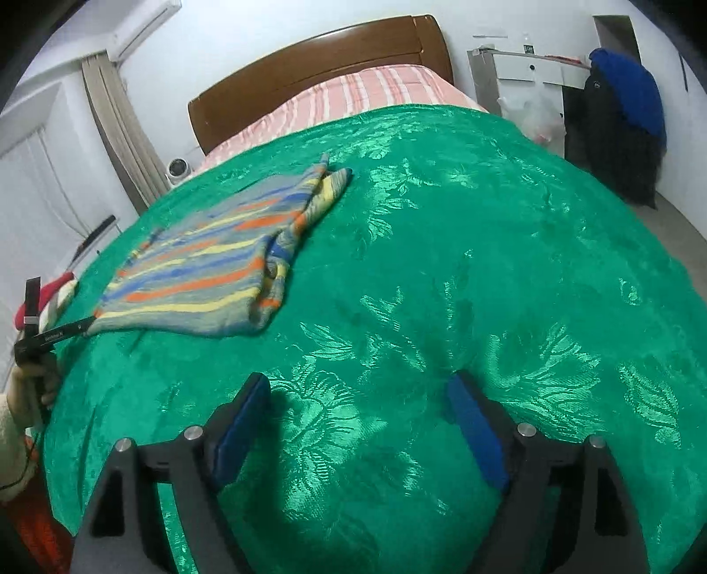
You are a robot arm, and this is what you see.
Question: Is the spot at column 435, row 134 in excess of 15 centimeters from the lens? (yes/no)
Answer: yes

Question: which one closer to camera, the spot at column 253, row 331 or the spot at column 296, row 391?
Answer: Should be the spot at column 296, row 391.

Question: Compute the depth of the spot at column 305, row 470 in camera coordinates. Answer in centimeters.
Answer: About 9.1 centimeters.

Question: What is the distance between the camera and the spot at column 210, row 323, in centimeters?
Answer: 16.0 centimeters, roughly.

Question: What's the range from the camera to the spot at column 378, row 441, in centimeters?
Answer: Roughly 9.4 centimeters from the viewpoint.

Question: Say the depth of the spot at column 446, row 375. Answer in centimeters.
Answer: 10.8 centimeters.

